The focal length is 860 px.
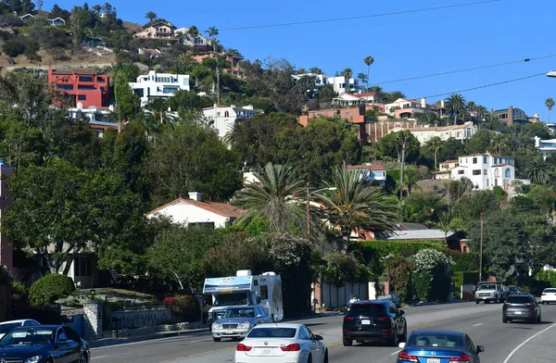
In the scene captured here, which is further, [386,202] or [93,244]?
[386,202]

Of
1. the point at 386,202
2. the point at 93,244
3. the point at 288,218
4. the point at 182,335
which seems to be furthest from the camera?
the point at 386,202

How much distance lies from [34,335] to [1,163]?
3011 cm

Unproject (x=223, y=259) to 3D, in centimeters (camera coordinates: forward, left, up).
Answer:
(4997, 316, -456)

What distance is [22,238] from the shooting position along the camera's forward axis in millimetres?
44156

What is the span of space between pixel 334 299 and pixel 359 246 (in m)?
12.2

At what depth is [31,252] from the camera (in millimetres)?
46906

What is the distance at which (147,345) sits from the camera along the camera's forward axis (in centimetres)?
3219

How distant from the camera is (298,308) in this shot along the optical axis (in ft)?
179

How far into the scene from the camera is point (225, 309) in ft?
114

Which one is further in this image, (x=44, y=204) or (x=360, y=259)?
(x=360, y=259)

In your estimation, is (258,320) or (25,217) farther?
(25,217)

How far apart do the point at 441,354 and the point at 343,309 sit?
4611cm

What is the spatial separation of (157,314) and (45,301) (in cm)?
633

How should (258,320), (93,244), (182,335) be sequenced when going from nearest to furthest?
(258,320), (182,335), (93,244)

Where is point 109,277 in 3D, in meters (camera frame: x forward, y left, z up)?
(54.19, 10.63, -6.06)

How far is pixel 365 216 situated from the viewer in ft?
228

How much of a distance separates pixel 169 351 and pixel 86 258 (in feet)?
89.8

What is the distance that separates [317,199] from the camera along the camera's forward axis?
7356 centimetres

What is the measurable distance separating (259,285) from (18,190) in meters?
14.0

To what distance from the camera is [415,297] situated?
78.9 m

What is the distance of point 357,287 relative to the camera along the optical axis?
70562 millimetres

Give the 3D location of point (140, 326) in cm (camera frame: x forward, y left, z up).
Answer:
(4078, 654, -690)
